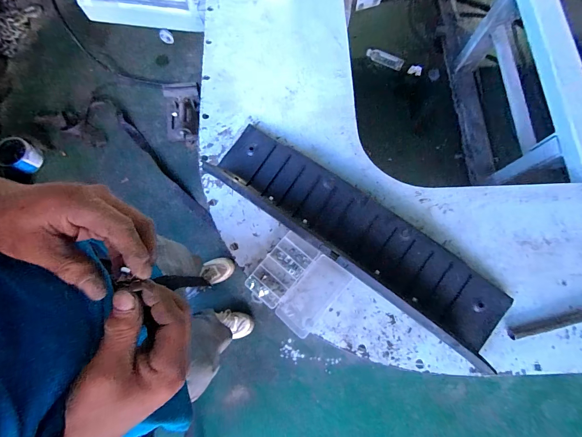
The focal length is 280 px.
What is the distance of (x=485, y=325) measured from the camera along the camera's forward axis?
0.74m

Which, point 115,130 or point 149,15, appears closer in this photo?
point 149,15

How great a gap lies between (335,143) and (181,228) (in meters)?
0.86

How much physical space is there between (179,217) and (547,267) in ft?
4.56

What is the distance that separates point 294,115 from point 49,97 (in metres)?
1.57

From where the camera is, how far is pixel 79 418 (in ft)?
0.65

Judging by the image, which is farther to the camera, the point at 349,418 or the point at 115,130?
the point at 115,130

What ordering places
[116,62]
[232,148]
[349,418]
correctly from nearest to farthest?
[232,148], [349,418], [116,62]

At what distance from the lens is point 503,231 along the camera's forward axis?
2.656ft

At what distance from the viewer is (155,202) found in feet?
4.52

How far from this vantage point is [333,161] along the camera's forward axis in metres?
0.85

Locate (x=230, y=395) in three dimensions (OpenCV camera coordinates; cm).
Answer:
(-25.4, 74.3, 117.5)

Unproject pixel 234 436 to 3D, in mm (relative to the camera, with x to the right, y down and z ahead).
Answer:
(-231, 887, 1141)

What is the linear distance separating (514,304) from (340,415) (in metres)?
0.84

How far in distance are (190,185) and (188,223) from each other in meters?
0.20

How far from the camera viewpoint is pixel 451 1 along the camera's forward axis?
5.629 ft

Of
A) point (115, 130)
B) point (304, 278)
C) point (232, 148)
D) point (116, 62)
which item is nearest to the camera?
point (304, 278)

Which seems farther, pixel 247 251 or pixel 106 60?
pixel 106 60

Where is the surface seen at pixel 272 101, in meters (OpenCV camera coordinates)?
(-0.061, -0.385, 0.919)

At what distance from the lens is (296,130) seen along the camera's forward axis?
2.895 feet

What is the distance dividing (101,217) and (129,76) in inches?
68.65

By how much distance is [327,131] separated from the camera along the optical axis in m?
0.88

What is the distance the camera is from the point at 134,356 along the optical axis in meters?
0.21
